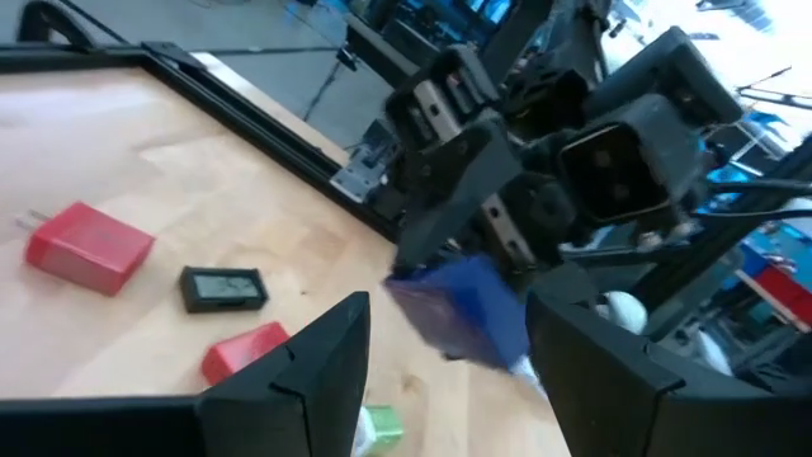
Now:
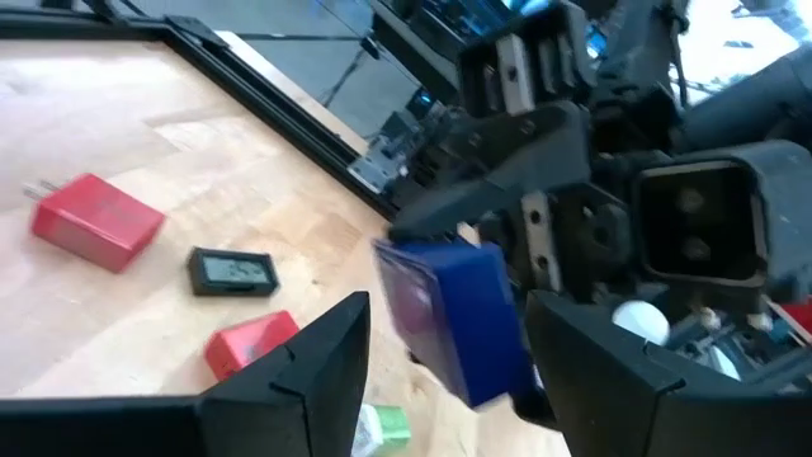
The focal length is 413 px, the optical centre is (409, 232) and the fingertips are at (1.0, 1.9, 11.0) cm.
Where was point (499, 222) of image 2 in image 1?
[469, 226]
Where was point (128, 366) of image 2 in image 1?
[129, 382]
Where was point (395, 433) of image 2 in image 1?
[387, 431]
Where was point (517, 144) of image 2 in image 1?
[461, 166]
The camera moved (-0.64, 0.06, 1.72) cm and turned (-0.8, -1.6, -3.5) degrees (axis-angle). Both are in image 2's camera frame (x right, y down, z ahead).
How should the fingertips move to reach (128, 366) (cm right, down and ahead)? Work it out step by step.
Match in image 1: (129, 382)
Lens distortion: small, but the parallax is too slight for a reliable depth
Depth ≈ 23.2 cm
Right of the camera ≈ -16.0 cm
Down from the camera ≈ 7.6 cm
From the fingertips = (right, down, depth) - fingertips = (-16.0, 7.6, 23.2) - (1.0, 1.9, 11.0) = (-17.0, 5.7, 12.2) cm
Would closing now pinch that exact spot? no
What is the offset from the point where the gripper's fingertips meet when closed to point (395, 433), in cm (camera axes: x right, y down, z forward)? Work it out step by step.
Match in image 1: (387, 431)
Lens distortion: small
Corrected for the turn = (387, 431) rotated by (0.8, 1.6, 3.5) degrees = (387, 422)
Disparity in y = 422 - 433 = -11 px
Pixels from centre = 422 - 232 = 190 px
Depth = (focal length × move down - pixels from centre × move ahead) / disparity = (413 × 0.06 - 190 × 1.72) / (-11) = (24.78 - 326.8) / (-11) = -302.02 / (-11) = 27.5 cm
Right of the camera = (x - centre x) × depth / focal length = (395 - 409) × 27.5 / 413 = -0.9 cm
Down from the camera = (y - centre y) × depth / focal length = (433 - 232) × 27.5 / 413 = 13.4 cm
From the fingertips = (right, down, depth) - fingertips = (-0.9, 13.4, 27.5) - (1.0, 1.9, 11.0) = (-1.9, 11.5, 16.5) cm
Would closing now pinch that exact spot? no
